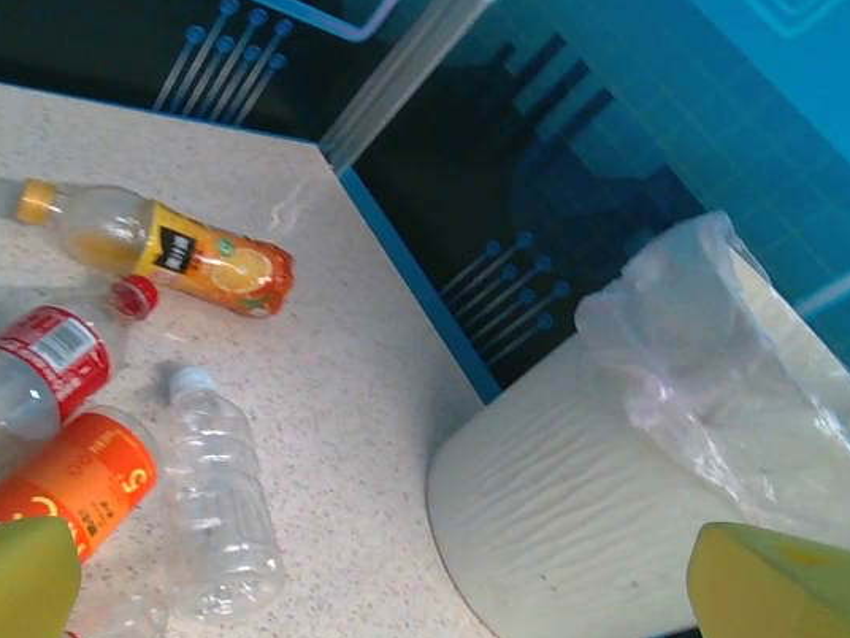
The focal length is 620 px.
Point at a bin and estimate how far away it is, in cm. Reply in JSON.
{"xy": [611, 518], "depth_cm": 40.7}
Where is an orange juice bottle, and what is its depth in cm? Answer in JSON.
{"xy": [183, 256], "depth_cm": 45.8}
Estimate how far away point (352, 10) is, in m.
0.68
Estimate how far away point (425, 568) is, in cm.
49.6
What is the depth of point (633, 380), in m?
0.40
